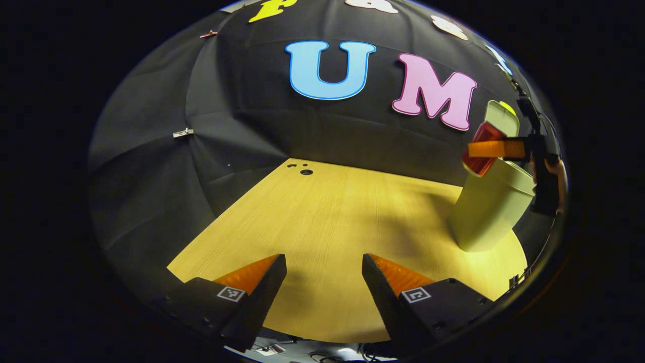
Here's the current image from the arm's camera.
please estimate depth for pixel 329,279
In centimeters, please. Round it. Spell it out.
Twenty-five centimetres
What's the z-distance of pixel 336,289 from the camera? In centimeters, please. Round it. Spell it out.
Twenty-three centimetres
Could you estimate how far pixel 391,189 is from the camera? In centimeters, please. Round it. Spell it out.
Fifty-nine centimetres
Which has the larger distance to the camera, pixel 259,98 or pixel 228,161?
Pixel 228,161
